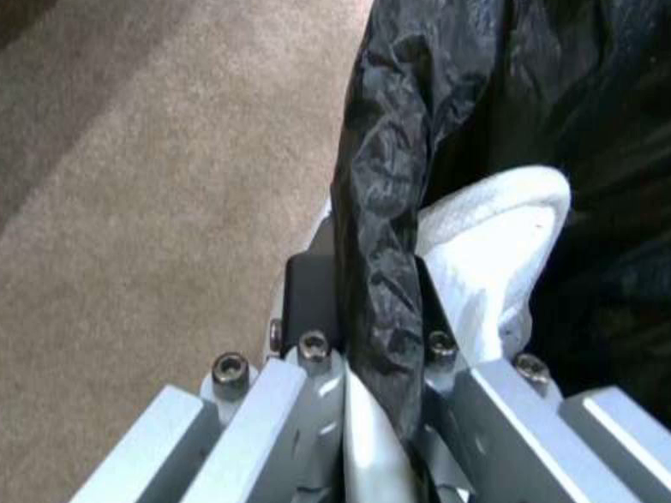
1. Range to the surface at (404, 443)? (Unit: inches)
roughly 3.6 in
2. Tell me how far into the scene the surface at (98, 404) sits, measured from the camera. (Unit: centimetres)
roughly 37.3 cm
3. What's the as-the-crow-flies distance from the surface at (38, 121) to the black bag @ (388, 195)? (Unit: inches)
roughly 19.2 in
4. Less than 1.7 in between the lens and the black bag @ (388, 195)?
no
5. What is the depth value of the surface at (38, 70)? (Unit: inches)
roughly 18.1 in
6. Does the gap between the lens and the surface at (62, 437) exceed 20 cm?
yes
